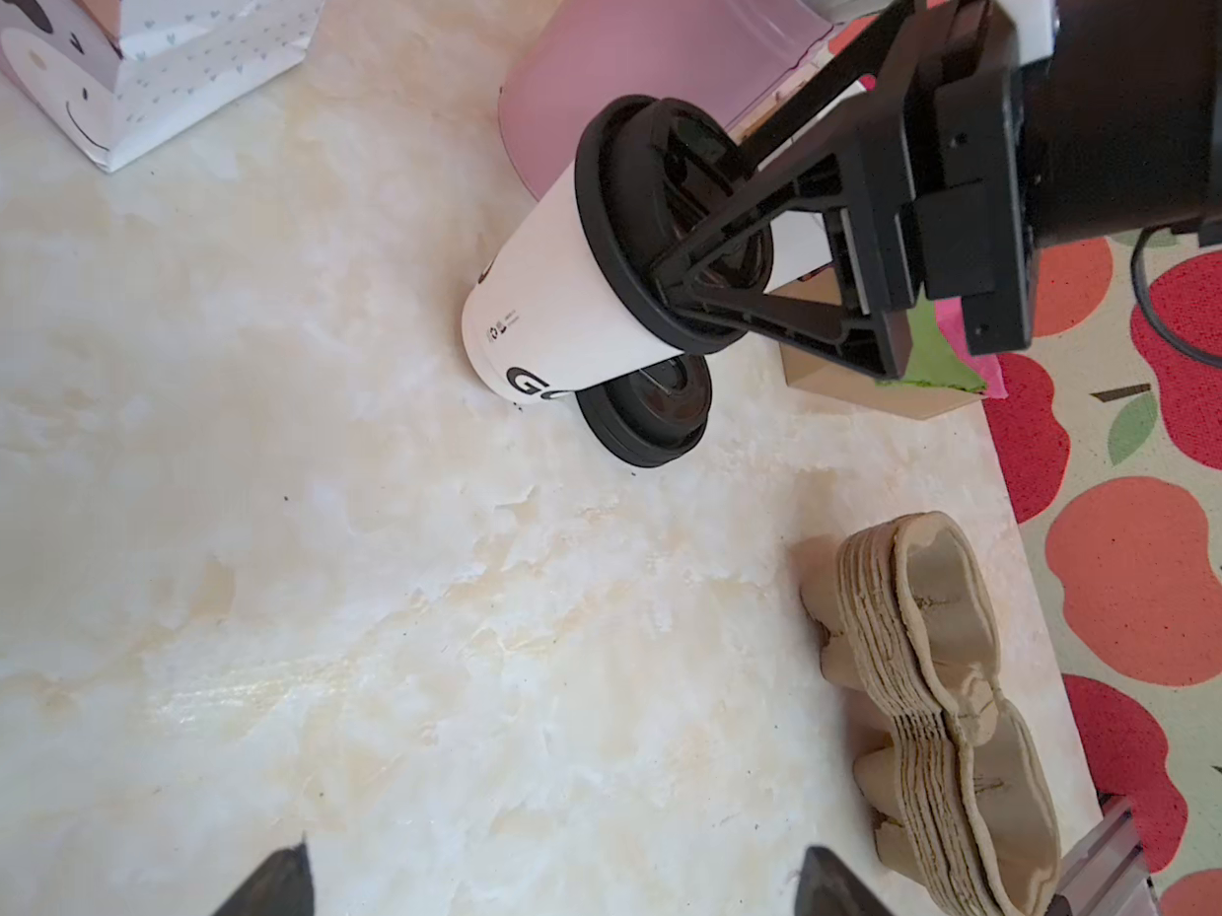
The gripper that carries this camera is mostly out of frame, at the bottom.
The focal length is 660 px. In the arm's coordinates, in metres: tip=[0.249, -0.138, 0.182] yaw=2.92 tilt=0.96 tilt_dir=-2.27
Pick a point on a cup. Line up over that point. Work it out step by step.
Cup: pixel (543, 289)
Going straight down, the gripper lands at: (268, 810)
Error right in the image: about 0.055 m
Error up in the image: about 0.169 m
Image right, in the arm's axes = (cos(yaw), sin(yaw)) = (cos(2.92), sin(2.92)) = (-0.976, 0.220)
Image up, in the arm's axes = (-sin(yaw), cos(yaw)) = (-0.220, -0.976)
Move = error right * image right + error up * image up = 0.055 * (-0.976, 0.220) + 0.169 * (-0.220, -0.976) = (-0.091, -0.153) m
New position = tip + move = (0.249, -0.138) + (-0.091, -0.153) = (0.158, -0.291) m
Length of the move = sqrt((-0.091)^2 + (-0.153)^2) = 0.178 m
Lined up before the move (within 0.02 m)? 0.178 >= 0.02, so no
